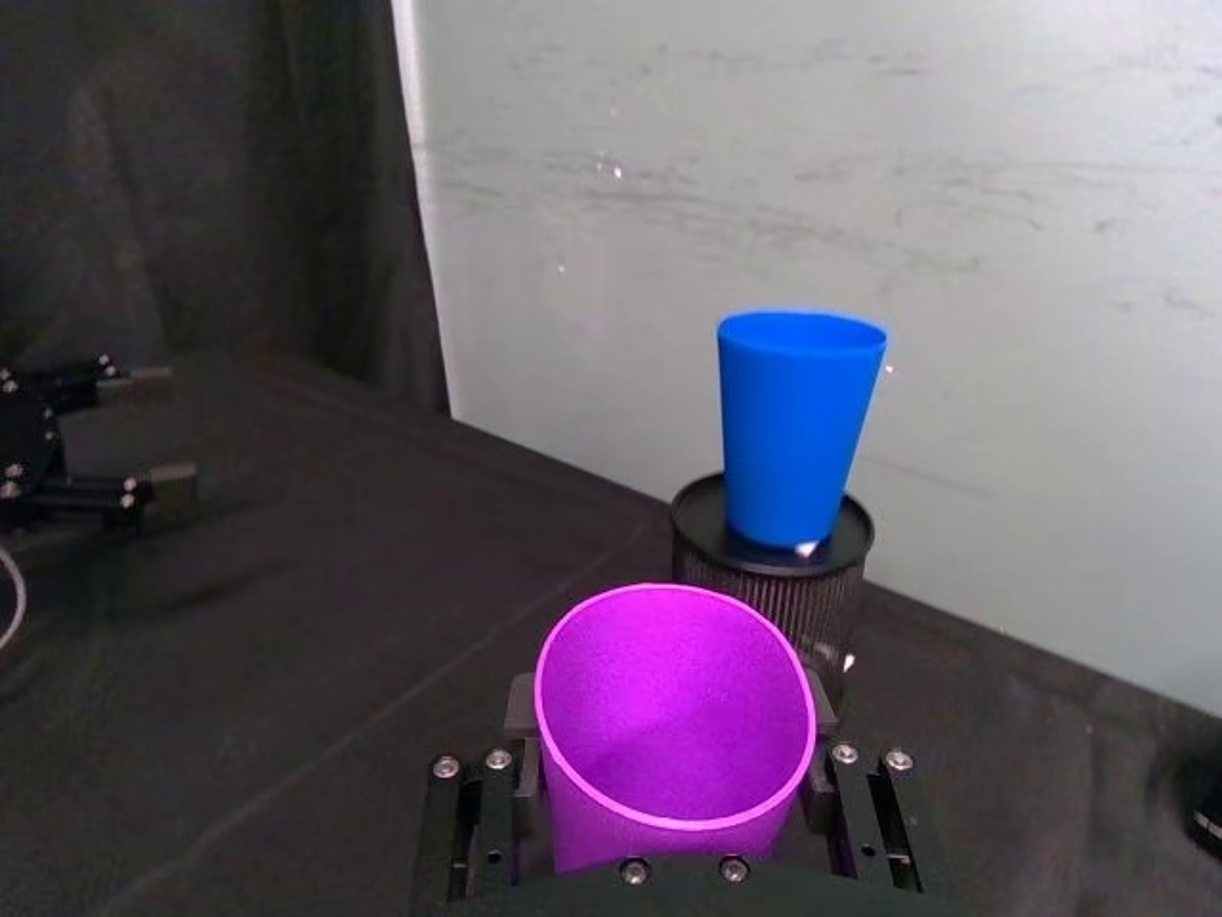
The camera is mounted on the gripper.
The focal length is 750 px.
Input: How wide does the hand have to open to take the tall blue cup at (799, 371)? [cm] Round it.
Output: 5
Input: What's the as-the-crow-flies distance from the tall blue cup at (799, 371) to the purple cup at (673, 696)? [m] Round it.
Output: 0.13
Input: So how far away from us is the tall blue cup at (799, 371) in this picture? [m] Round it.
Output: 0.26
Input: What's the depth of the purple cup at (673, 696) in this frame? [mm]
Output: 171
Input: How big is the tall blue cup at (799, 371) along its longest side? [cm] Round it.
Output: 9
